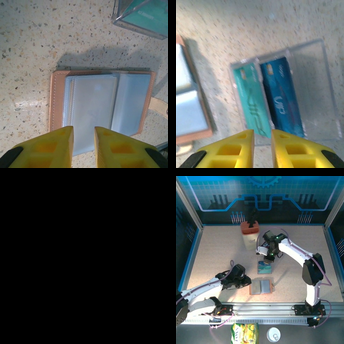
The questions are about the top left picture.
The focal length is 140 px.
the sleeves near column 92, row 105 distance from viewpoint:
15 centimetres
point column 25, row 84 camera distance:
12 centimetres
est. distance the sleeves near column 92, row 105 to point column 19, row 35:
10 centimetres
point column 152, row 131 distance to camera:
27 centimetres
